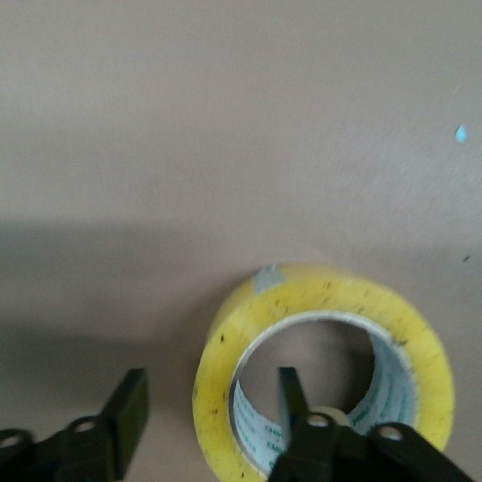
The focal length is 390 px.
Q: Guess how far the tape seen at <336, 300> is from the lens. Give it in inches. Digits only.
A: 6.2
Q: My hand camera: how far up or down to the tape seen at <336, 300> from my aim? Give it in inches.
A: 1.5 up
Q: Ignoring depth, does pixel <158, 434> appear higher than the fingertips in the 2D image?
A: no
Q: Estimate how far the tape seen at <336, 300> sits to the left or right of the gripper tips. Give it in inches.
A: 2.0 right
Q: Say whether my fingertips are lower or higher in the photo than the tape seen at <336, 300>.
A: lower
